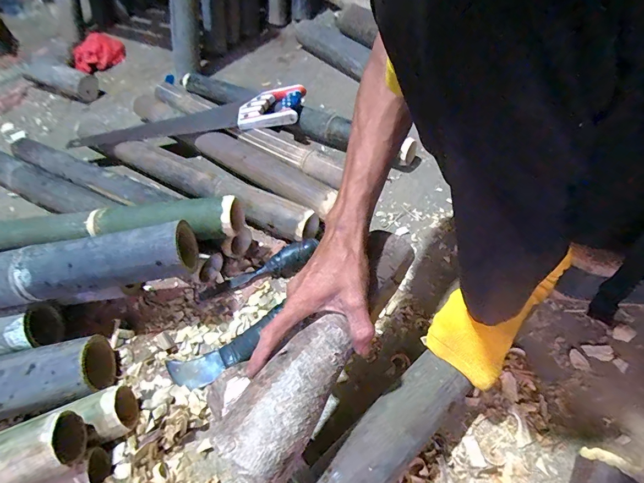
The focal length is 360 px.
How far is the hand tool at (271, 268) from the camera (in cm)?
56.1
